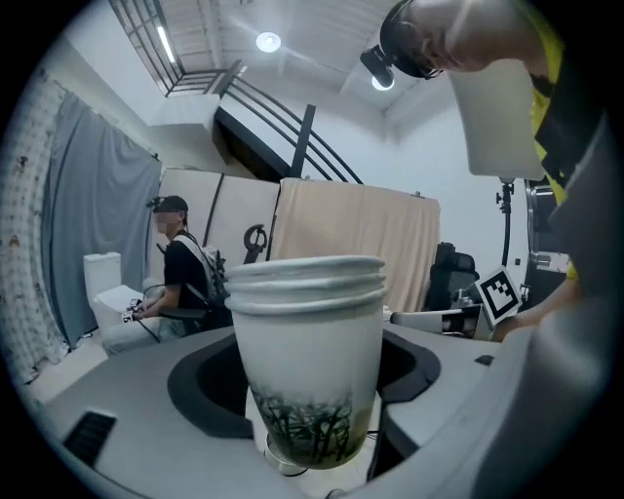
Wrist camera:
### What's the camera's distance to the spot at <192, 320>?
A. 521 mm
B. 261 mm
A. 521 mm

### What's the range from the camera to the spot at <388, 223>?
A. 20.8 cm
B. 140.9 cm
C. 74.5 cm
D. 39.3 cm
B. 140.9 cm

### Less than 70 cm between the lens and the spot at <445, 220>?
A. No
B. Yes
A. No

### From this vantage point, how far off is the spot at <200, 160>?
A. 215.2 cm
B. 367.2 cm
A. 215.2 cm

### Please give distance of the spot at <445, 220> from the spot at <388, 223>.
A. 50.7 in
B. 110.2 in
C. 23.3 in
A. 50.7 in

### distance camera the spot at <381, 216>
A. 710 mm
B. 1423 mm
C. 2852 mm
B. 1423 mm

